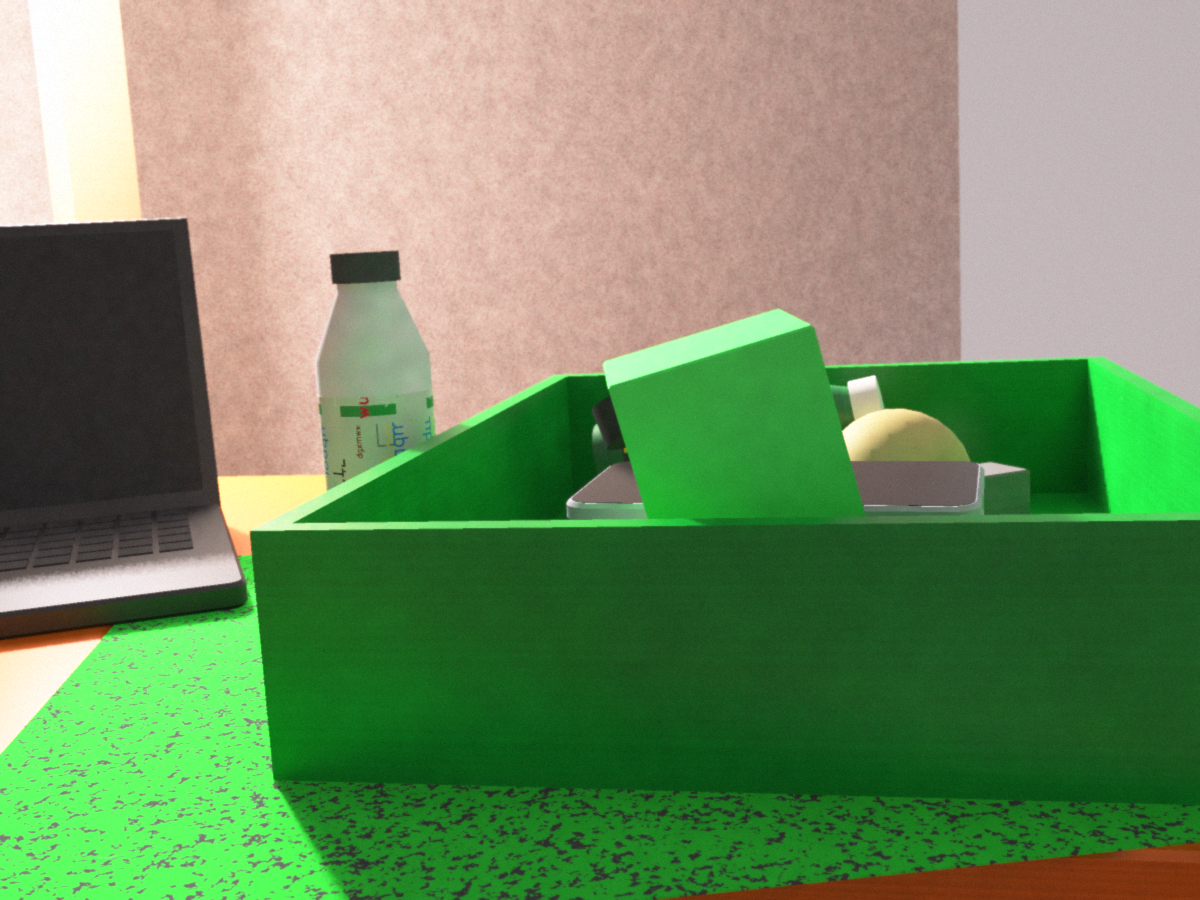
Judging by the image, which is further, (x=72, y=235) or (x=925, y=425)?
(x=72, y=235)

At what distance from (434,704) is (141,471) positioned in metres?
0.44

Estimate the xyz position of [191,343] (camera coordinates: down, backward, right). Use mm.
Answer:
(-64, -792, -244)

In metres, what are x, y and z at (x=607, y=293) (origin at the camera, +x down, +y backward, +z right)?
(-0.533, -4.519, 0.026)

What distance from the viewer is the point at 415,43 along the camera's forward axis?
3.96 meters

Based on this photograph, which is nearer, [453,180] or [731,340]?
[731,340]

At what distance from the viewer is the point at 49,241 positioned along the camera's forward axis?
31.01 inches

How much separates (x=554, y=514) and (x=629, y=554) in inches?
14.21

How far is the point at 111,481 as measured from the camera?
753mm

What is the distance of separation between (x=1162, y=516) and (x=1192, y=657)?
0.119 feet

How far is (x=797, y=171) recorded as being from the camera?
5057 mm

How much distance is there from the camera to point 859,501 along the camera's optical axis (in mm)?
391

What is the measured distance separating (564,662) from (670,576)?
0.128 ft

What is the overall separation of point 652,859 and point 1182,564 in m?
0.15

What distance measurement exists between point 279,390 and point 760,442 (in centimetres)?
353.7

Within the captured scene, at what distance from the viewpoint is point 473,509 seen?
567 mm

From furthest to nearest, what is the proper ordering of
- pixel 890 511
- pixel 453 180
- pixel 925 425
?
1. pixel 453 180
2. pixel 925 425
3. pixel 890 511

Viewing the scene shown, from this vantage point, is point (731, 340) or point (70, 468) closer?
point (731, 340)

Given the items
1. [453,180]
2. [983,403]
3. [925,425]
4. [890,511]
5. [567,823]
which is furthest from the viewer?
[453,180]

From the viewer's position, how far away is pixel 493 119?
13.662 ft

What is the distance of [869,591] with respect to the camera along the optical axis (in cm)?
34.8

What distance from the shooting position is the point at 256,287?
3715 millimetres

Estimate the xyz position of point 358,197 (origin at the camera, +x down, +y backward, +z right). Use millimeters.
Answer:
(-740, -3891, -708)
